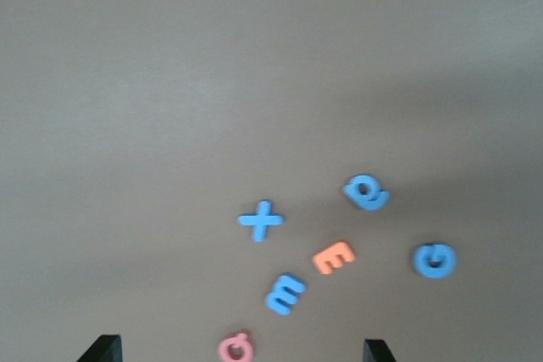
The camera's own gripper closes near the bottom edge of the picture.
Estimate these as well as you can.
Q1. Please report the up or down distance, in the wrist camera image, between the gripper's pointing line and the blue cross-shaped letter at pixel x=261, y=219. [millimetres] Just the number. Use signs: + is up.
A1. 30

Q2. How far ahead, along the approach direction, is the blue cross-shaped letter at pixel x=261, y=219 from the gripper fingers in millimetres? Just the number.
A2. 203

Q3. My fingers vs the blue cross-shaped letter at pixel x=261, y=219: how far apart, left to right in millimetres? Just the number. Count left as positive.
A3. -4

